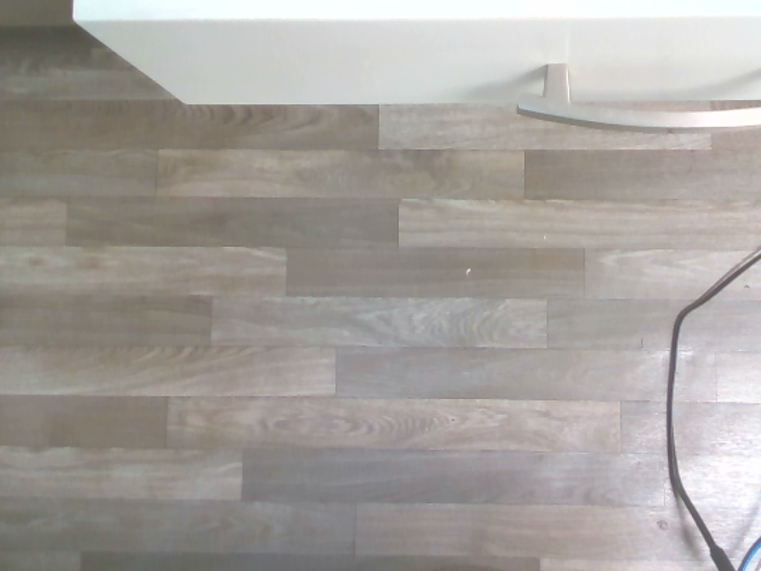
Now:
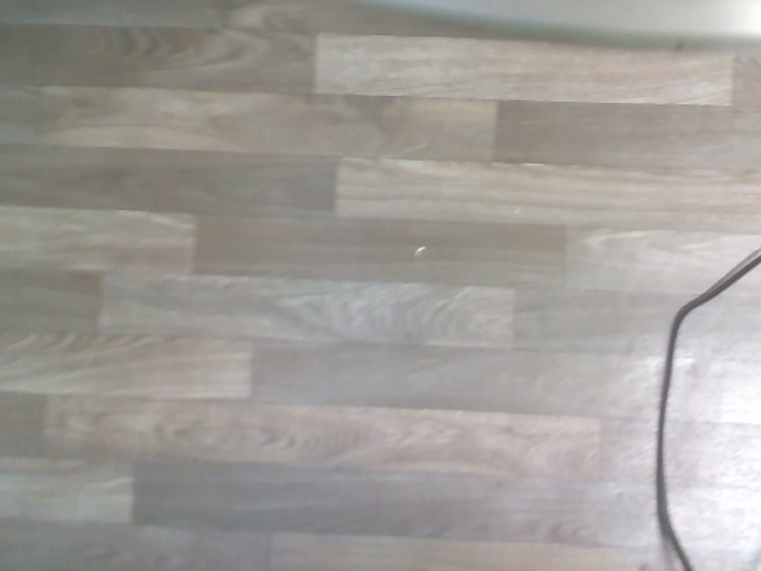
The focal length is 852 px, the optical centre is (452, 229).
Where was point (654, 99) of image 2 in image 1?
[651, 145]
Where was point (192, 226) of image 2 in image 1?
[284, 257]
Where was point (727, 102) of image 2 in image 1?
[708, 146]
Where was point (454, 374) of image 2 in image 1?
[499, 370]
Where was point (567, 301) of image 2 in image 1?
[588, 308]
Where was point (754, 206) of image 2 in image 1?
[735, 227]
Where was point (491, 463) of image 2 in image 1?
[532, 441]
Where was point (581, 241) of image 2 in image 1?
[597, 260]
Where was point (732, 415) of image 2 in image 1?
[725, 396]
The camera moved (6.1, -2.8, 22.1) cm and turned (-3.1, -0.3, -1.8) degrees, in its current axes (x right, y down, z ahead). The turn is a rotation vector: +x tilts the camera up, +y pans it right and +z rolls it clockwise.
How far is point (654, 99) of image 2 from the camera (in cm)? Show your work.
Same point in image 1: (651, 145)
Lens distortion: small
With the camera's turn undone = (651, 145) rotated by (3.1, 0.3, 1.8) degrees = (660, 104)
Disparity in x = 660 - 654 = 6 px, too small to triangulate
Estimated depth ≈ 89.9 cm
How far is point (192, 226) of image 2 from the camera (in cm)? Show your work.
Same point in image 1: (284, 257)
Lens distortion: small
With the camera's turn undone = (284, 257) rotated by (3.1, 0.3, 1.8) degrees = (289, 206)
Disparity in x = 289 - 192 = 97 px
Pixels from centre = 289 - 452 = -163 px
Depth = (focal length * move right - pixels from centre * move ahead) / disparity = (852 * 6.1 - (-163) * 22.1) / 97 = (5197.2 - (-3602.3)) / 97 = 8799.5 / 97 = 90.7 cm
